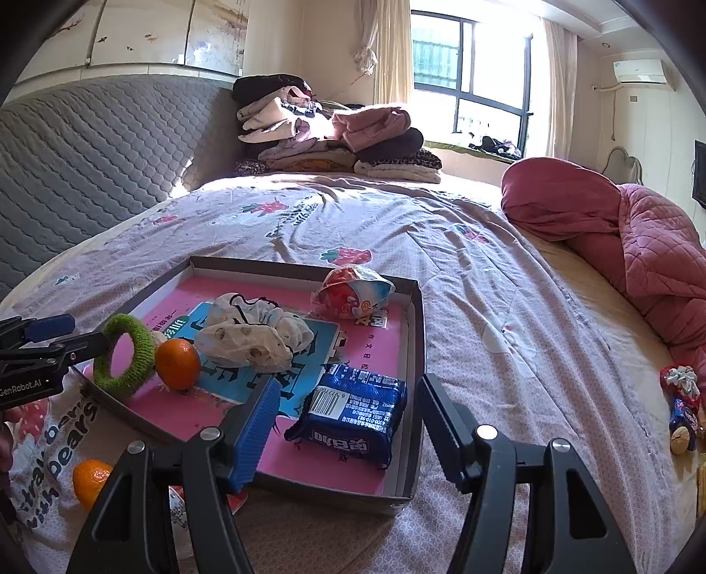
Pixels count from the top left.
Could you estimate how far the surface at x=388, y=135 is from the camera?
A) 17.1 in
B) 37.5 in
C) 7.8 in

B) 37.5 in

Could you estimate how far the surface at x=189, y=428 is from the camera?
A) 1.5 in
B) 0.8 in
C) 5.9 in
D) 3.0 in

C) 5.9 in

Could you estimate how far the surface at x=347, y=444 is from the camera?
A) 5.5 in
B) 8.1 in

A) 5.5 in

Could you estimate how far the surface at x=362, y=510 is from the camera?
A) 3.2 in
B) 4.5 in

B) 4.5 in

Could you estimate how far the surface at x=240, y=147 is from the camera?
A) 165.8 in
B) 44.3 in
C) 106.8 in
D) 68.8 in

B) 44.3 in

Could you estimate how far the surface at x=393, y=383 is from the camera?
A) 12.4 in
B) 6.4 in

B) 6.4 in

